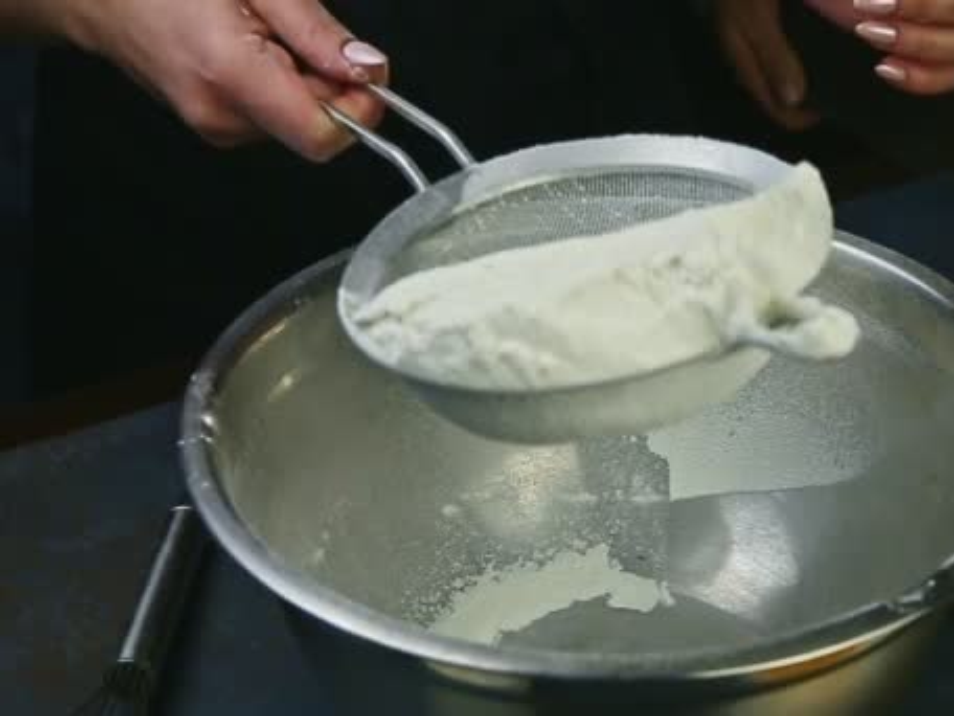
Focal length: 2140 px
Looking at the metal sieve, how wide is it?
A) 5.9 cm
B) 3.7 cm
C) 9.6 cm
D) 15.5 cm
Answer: D)
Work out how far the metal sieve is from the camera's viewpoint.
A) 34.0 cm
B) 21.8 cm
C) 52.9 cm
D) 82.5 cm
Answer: D)
